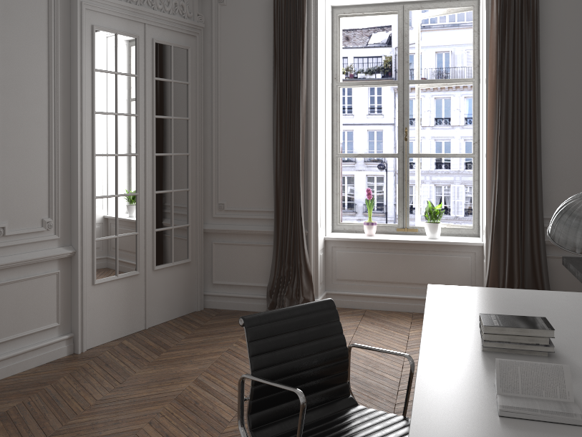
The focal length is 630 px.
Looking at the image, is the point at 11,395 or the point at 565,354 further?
the point at 11,395

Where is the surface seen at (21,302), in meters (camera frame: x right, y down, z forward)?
(-1.89, 0.59, 4.45)

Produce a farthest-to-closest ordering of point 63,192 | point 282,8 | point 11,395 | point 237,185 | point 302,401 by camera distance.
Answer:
point 237,185 → point 282,8 → point 63,192 → point 11,395 → point 302,401

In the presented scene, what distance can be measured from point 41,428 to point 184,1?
3799mm

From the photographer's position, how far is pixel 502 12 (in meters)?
5.30

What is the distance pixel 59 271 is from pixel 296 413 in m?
2.83

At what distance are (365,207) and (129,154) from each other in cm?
483

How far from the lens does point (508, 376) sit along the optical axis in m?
2.13

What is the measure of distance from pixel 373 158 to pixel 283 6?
3922mm

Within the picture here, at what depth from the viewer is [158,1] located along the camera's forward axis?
5.37m

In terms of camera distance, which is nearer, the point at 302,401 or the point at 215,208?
the point at 302,401

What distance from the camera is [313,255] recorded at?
597 centimetres

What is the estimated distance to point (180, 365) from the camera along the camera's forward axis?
4.63m

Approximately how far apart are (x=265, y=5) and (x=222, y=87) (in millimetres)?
887

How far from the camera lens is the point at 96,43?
480cm

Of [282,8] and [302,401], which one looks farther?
[282,8]

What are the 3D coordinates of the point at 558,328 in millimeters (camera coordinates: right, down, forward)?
(1181, 480, 2918)

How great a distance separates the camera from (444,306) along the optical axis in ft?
10.8

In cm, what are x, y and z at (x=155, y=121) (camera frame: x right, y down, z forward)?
(-119, -85, 547)

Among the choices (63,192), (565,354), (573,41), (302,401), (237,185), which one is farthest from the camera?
(237,185)

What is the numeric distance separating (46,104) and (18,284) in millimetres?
1294

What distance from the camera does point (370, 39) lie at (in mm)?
9085

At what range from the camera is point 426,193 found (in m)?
9.18
